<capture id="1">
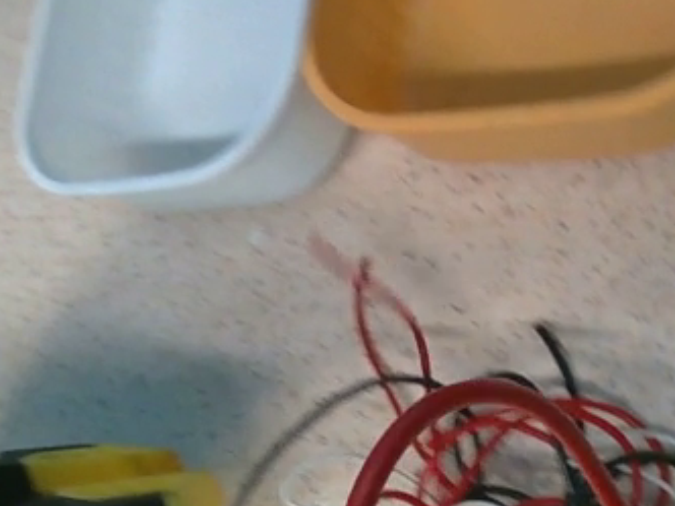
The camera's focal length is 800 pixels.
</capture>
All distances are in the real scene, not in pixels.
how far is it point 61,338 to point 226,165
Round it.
7 inches.
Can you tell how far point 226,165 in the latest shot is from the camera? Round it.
12 inches.
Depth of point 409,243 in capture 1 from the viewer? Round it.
13 inches.
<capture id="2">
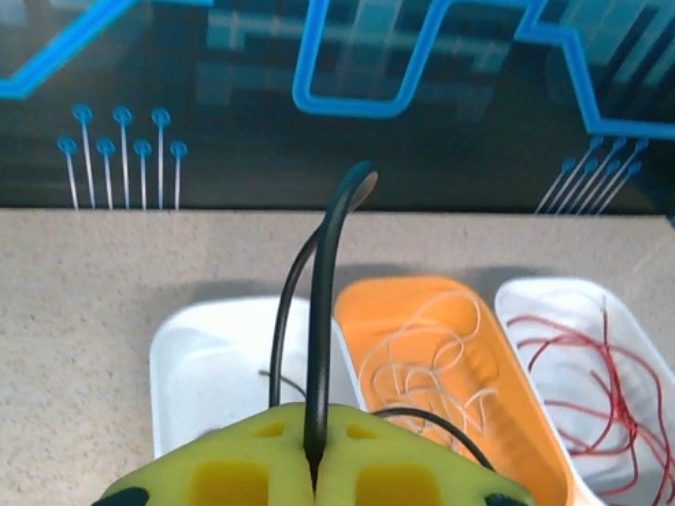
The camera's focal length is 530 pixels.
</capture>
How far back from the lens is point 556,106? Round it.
25 inches.
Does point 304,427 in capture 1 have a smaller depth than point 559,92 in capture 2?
Yep.
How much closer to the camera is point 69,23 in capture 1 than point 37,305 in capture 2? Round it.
3 inches.
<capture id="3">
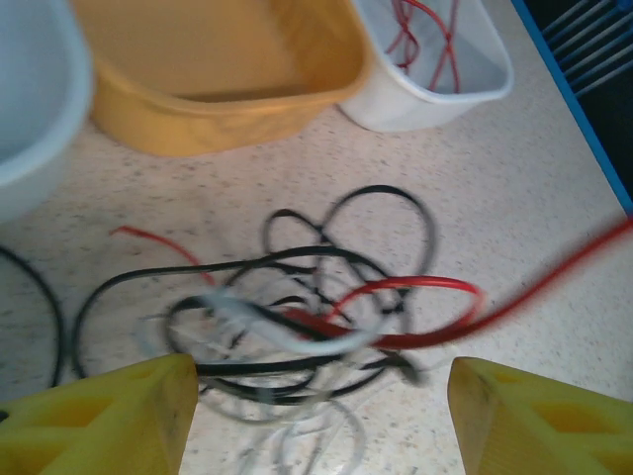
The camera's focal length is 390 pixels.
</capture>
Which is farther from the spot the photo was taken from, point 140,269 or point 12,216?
Point 140,269.
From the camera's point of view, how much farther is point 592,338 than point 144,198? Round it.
7 inches.
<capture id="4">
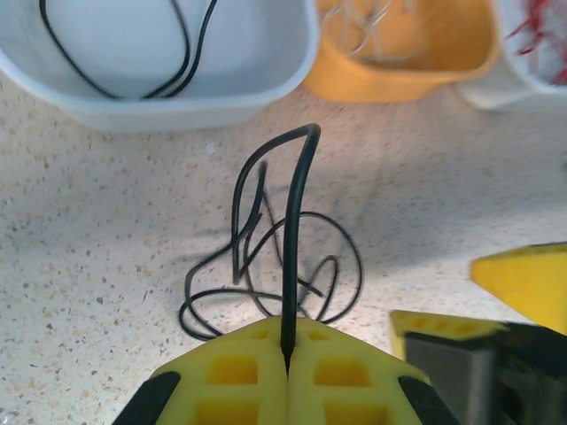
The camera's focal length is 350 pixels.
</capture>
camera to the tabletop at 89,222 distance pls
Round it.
8 inches.
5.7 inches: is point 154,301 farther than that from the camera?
Yep.
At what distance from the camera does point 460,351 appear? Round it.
5 inches.
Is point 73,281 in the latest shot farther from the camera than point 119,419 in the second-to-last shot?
Yep.
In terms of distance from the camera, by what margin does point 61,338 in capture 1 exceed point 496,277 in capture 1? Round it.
4 inches.
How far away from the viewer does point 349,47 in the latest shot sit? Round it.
11 inches.
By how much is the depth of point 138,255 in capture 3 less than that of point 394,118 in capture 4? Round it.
4 inches.
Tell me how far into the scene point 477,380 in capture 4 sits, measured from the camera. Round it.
5 inches.
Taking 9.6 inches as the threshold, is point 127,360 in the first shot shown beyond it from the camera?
Yep.
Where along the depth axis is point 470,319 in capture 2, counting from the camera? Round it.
22 inches.
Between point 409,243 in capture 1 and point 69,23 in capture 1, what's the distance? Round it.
8 inches.
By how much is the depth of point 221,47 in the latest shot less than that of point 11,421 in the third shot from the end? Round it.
7 inches.
